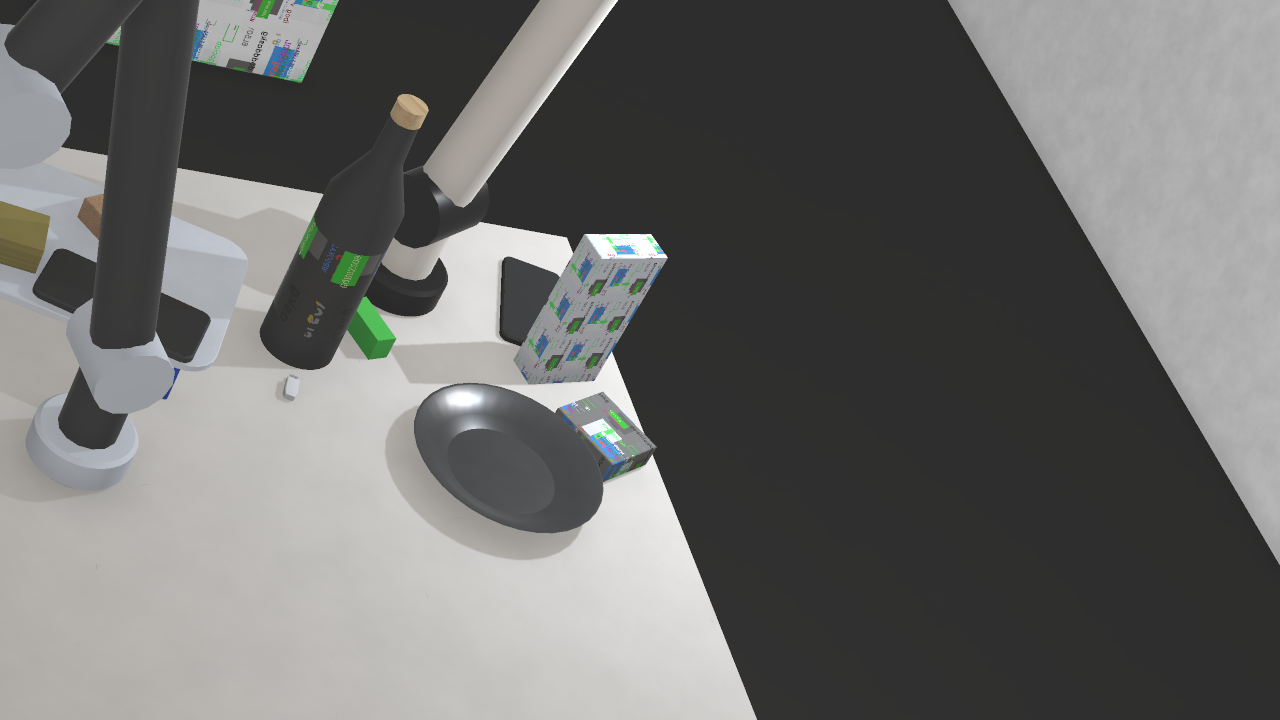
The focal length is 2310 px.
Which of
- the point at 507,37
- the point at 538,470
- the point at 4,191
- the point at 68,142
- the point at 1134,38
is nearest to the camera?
the point at 4,191

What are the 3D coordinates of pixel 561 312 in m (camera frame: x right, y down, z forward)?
(-0.079, -0.048, 2.325)

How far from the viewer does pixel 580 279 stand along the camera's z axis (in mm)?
2299

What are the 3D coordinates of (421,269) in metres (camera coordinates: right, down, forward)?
(-0.222, -0.092, 2.348)

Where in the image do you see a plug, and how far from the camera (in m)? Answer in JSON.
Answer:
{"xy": [291, 387], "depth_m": 2.190}

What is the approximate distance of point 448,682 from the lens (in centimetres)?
200.8

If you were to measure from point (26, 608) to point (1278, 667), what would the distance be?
2.942m

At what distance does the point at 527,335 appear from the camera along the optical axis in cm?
236.9

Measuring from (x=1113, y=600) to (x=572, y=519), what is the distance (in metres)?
2.183

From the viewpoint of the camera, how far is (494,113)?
221.8 centimetres

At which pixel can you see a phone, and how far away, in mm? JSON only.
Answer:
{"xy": [522, 297], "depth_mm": 2466}

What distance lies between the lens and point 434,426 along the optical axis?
223.4cm

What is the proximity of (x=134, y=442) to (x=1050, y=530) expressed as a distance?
2.557 metres

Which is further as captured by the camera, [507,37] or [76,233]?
[507,37]

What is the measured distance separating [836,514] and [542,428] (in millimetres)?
1751

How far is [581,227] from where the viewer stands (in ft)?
14.086

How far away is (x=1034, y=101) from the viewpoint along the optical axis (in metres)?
5.435

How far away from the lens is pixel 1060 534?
167.53 inches

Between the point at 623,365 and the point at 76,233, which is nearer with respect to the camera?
the point at 76,233
